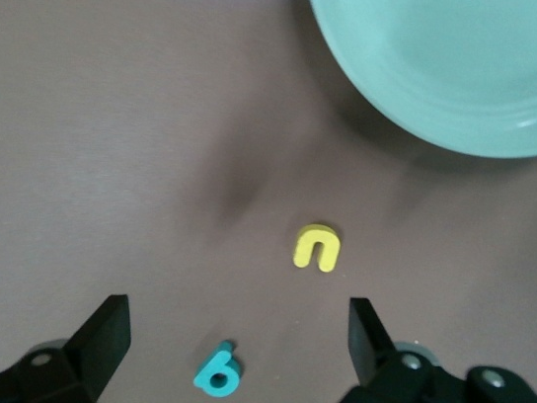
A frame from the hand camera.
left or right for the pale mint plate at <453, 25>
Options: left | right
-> right
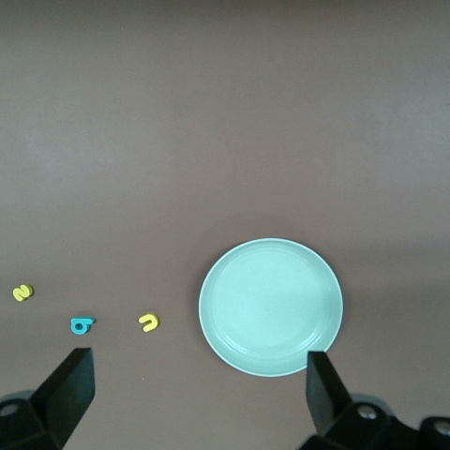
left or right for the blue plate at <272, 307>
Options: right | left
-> right
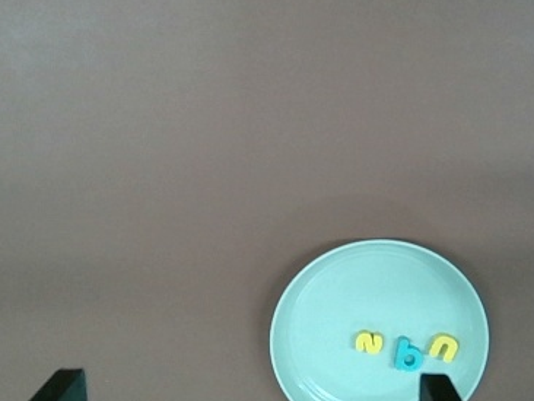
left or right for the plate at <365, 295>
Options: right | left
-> right
